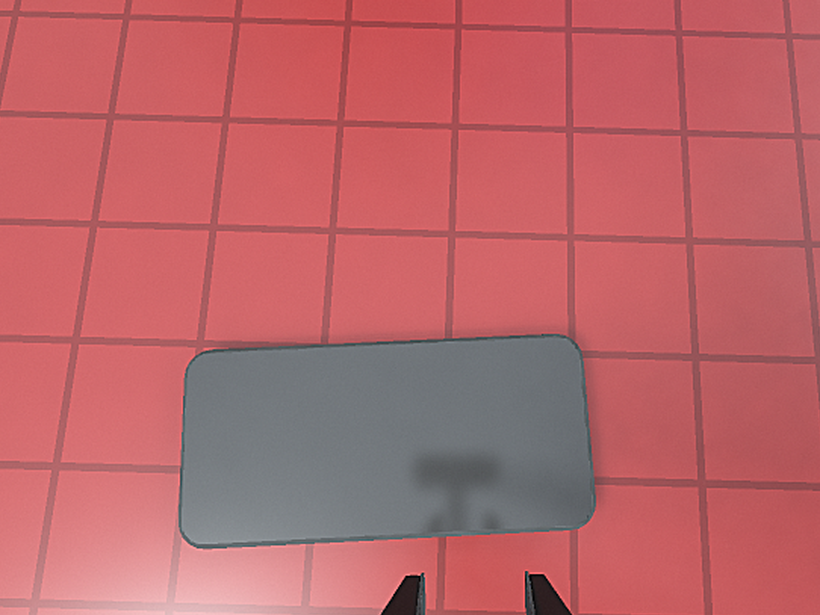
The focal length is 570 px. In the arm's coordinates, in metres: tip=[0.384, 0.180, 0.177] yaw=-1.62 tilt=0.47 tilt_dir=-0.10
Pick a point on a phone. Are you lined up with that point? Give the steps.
Phone: pixel (385, 441)
Where the gripper would land: (467, 537)
Offset right in the picture ≈ -0.031 m
Offset up in the picture ≈ 0.037 m
Picture right, in the arm's axes = (cos(yaw), sin(yaw)) = (cos(-1.62), sin(-1.62)) = (-0.049, -0.999)
Picture up, in the arm's axes = (-sin(yaw), cos(yaw)) = (0.999, -0.049)
Move = offset right × picture right + offset up × picture up = -0.031 × (-0.049, -0.999) + 0.037 × (0.999, -0.049) = (0.038, 0.029) m
New position = tip + move = (0.384, 0.180) + (0.038, 0.029) = (0.422, 0.209) m
Distance to move = √(0.038² + 0.029²) = 0.048 m
Lined up (within 0.02 m)? 0.048 ≥ 0.02, so no
